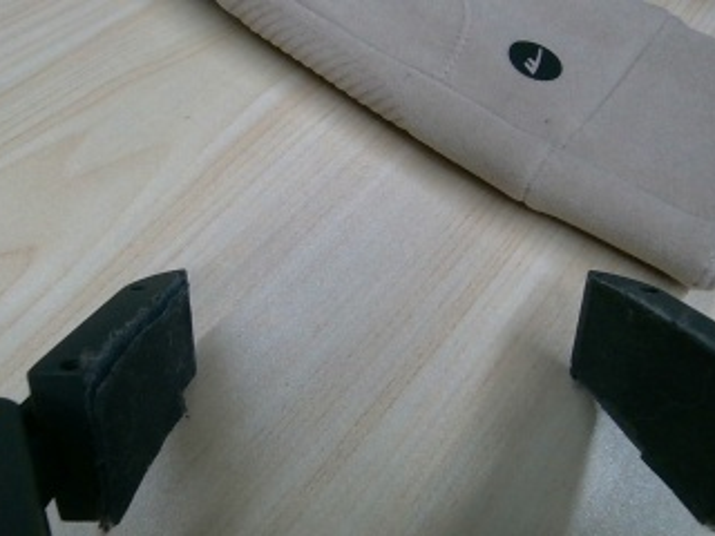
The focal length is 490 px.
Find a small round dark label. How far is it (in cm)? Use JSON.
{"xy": [535, 61], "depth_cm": 12.9}
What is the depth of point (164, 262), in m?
0.117
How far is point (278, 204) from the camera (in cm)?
12.5
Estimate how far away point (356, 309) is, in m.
0.112
